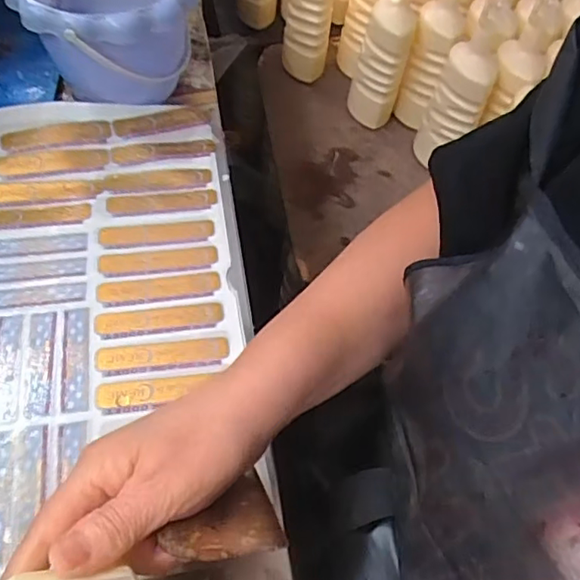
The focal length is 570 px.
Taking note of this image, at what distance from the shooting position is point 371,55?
2.968 ft

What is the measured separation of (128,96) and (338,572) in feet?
1.430

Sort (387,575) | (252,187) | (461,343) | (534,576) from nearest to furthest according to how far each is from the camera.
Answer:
(534,576) → (461,343) → (387,575) → (252,187)

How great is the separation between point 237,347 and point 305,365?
12.9 cm

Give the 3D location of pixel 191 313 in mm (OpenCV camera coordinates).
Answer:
(-75, 18, 439)

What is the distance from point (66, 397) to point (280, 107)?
72.9 cm

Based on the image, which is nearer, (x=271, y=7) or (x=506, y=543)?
(x=506, y=543)

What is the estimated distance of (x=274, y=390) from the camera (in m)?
0.291

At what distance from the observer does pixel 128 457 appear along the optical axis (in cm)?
26.6

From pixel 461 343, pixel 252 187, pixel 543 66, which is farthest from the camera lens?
pixel 252 187

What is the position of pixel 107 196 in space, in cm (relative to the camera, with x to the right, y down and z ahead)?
(-15.7, -8.0, 49.7)

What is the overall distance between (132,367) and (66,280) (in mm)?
96

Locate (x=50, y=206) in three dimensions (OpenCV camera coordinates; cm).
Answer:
(-20.2, -6.9, 48.7)

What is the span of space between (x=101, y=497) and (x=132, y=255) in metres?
0.247

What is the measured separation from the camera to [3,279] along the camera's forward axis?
0.446 m

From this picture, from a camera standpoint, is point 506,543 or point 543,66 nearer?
point 506,543

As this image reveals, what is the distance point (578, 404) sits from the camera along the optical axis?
0.666 ft

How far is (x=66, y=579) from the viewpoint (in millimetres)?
240

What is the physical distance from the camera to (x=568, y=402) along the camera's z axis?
0.206 m

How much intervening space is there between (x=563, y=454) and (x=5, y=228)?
1.443ft

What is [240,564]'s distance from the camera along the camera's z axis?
1.200ft

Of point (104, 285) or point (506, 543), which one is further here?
point (104, 285)

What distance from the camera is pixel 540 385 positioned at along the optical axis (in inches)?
8.48
